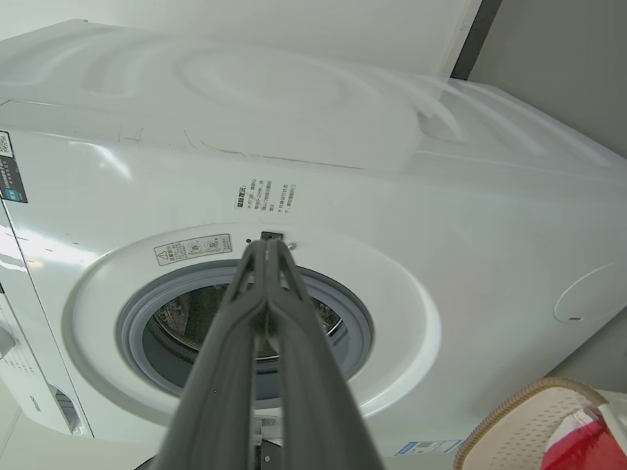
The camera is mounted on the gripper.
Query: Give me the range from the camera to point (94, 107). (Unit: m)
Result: 0.271
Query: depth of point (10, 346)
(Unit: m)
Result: 0.379
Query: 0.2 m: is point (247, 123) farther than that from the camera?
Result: yes
